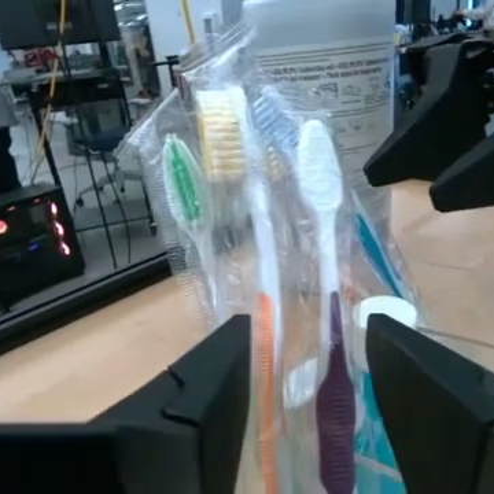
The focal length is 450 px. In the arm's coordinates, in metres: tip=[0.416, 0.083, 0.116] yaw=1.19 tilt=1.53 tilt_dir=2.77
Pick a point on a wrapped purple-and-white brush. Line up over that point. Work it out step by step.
Wrapped purple-and-white brush: pixel (324, 233)
Going straight down, the gripper lands at: (308, 377)
Error right in the image ~ 0.008 m
Error up in the image ~ 0.021 m
Image right, in the arm's axes = (cos(yaw), sin(yaw)) = (cos(1.19), sin(1.19)) = (0.372, 0.928)
Image up, in the arm's axes = (-sin(yaw), cos(yaw)) = (-0.928, 0.372)
Move = error right * image right + error up * image up = 0.008 * (0.372, 0.928) + 0.021 * (-0.928, 0.372) = (-0.017, 0.015) m
Target = tip + move = (0.416, 0.083) + (-0.017, 0.015) = (0.399, 0.098) m
Length of the move = sqrt((-0.017)**2 + 0.015**2) = 0.023 m
Lined up already (within 0.02 m)? 0.023 >= 0.02, so no
